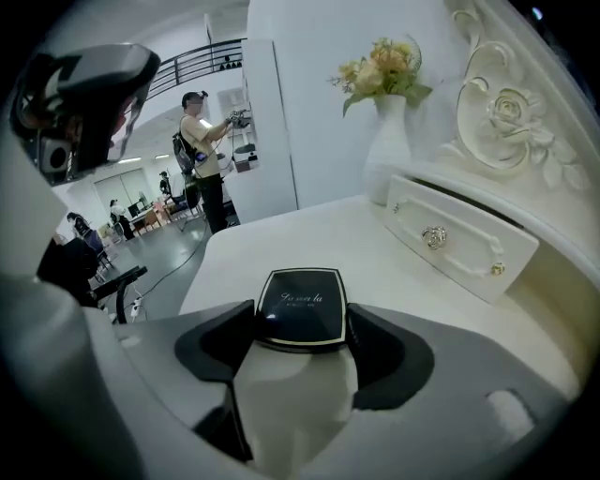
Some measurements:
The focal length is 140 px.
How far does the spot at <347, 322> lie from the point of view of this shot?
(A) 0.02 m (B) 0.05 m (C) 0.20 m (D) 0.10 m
D
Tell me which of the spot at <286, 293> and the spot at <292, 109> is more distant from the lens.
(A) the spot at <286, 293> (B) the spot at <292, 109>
B
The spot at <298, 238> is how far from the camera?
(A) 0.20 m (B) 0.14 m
A
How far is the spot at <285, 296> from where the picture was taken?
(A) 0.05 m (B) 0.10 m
B
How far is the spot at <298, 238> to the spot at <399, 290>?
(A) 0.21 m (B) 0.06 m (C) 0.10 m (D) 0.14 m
D
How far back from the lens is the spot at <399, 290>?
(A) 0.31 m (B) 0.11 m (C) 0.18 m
B
